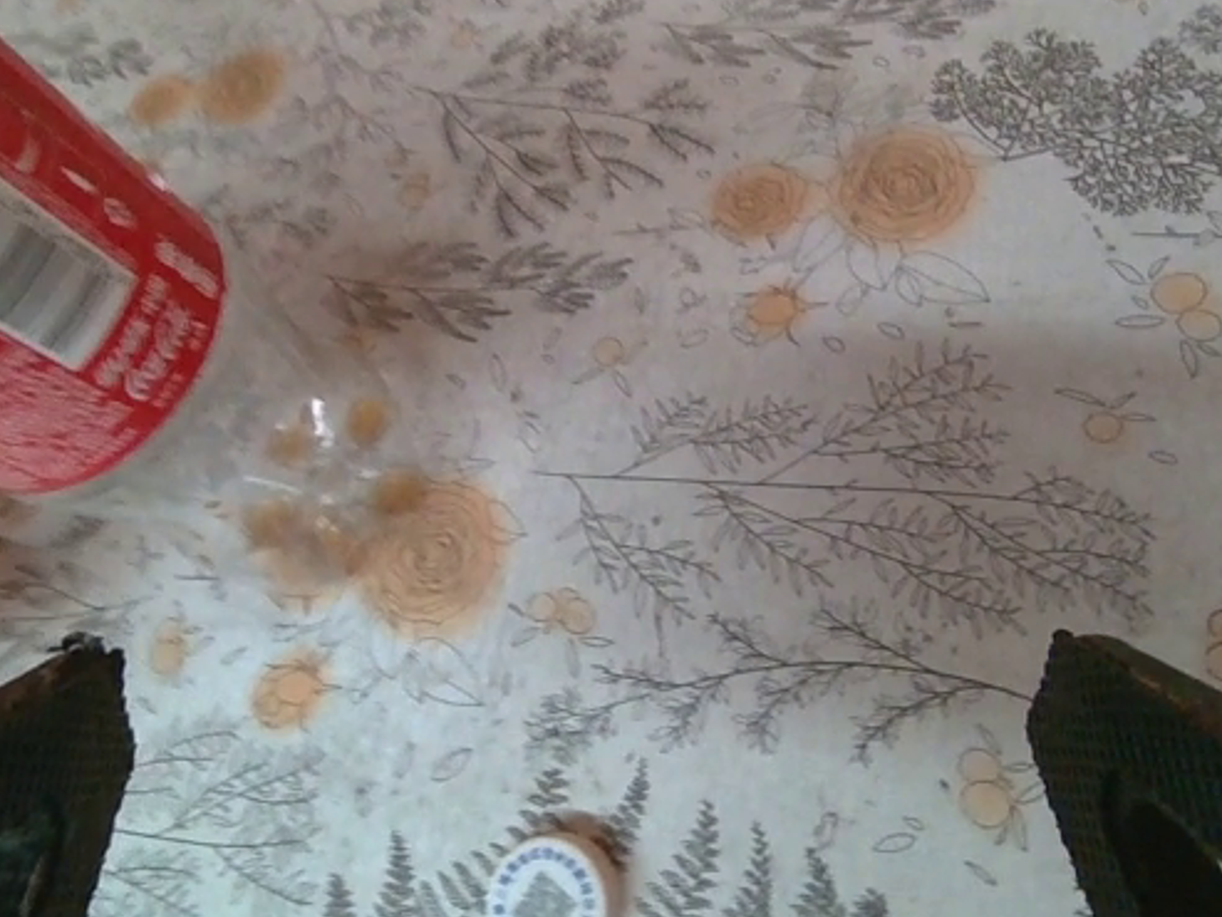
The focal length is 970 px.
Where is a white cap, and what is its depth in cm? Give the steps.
Pixel: (556, 883)
Endpoints: (489, 894), (618, 894)
Size in pixels = 618 - 489 = 129 px
Actual size ≈ 3.1 cm
Depth = focal length × actual size / size in pixels = 970 × 3.1 / 129 = 23.3 cm
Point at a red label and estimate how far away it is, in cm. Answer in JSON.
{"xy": [23, 335], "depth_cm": 15.5}
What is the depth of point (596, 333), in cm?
29.0
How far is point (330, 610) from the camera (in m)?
0.28
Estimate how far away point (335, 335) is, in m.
0.32
